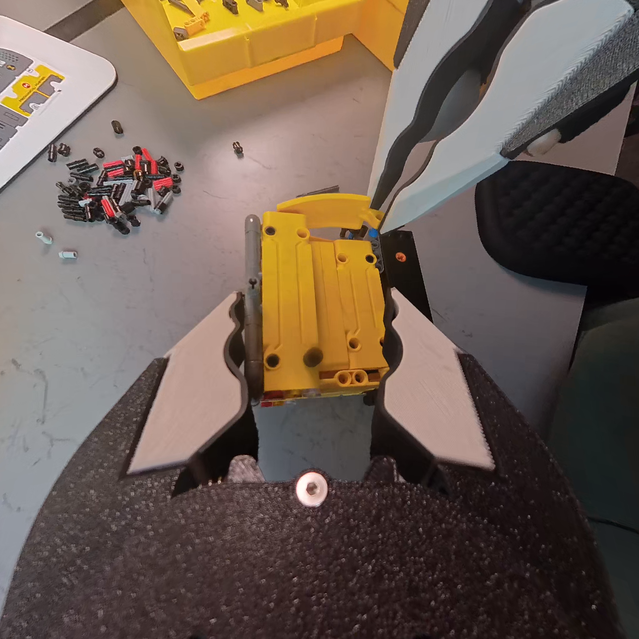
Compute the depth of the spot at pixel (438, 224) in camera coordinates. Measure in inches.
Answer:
approximately 10.3 inches
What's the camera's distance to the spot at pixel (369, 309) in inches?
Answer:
approximately 5.4 inches
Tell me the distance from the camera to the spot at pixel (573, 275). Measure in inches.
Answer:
approximately 9.7 inches
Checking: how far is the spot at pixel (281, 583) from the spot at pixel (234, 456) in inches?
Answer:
approximately 1.3 inches
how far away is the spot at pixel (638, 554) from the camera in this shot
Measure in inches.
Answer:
approximately 5.2 inches
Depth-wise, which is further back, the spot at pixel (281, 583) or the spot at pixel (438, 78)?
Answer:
the spot at pixel (438, 78)
